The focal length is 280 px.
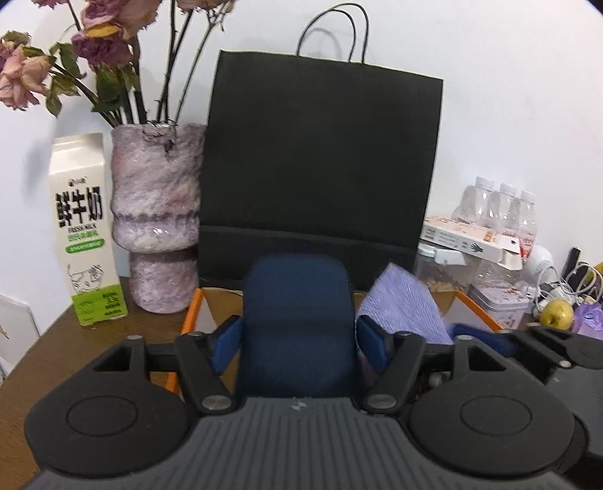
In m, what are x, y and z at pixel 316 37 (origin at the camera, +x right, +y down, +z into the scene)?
(0.023, -0.303, 0.313)

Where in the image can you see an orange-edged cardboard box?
[191,320]

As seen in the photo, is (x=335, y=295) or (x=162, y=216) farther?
(x=162, y=216)

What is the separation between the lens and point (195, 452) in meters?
0.041

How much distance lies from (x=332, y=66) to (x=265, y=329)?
26.2cm

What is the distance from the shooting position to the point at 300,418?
54 millimetres

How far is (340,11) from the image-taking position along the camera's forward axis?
0.278 meters

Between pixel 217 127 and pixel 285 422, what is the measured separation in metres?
0.279

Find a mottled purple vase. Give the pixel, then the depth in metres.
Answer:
[156, 218], 0.278 metres

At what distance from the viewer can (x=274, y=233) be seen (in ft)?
0.994

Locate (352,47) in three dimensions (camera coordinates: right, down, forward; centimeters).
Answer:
(7.5, -29.1, 32.0)

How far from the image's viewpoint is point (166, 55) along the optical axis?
12.10 inches

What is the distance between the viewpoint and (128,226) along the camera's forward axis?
0.274m

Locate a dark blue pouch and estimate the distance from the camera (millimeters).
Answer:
(295, 323), 128 millimeters

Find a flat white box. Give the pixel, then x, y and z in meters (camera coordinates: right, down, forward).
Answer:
(466,238), at (0.205, -0.016, 0.303)

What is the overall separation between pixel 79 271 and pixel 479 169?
1.967 ft

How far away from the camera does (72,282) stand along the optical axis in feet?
0.825

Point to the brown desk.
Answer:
(56, 355)

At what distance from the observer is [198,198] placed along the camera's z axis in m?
0.300

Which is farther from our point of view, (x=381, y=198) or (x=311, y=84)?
(x=381, y=198)

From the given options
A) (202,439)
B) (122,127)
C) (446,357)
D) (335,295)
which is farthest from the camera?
(122,127)

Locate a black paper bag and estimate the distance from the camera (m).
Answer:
(320, 165), 0.280 m

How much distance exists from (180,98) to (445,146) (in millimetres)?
405
